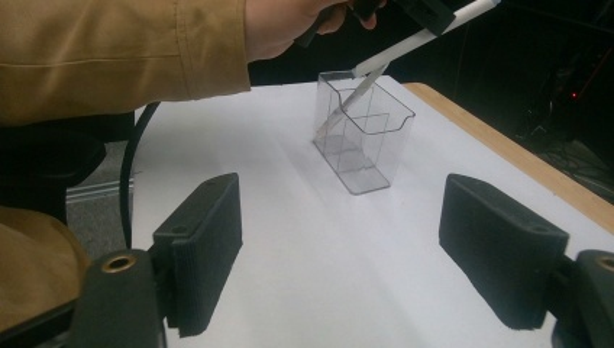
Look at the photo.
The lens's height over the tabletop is 24.9 cm.
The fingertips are 17.3 cm off the tabletop.
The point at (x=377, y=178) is 1.7 cm above the tabletop.
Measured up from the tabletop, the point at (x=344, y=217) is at 0.0 cm.
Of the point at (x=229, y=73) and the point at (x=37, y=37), the point at (x=229, y=73) is lower.
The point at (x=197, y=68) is 13.0 cm above the tabletop.
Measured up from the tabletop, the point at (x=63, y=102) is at 9.8 cm.
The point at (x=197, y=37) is 15.7 cm above the tabletop.
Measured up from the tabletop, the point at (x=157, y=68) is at 13.0 cm.
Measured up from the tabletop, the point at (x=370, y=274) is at 0.0 cm.
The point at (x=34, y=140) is 3.8 cm above the tabletop.
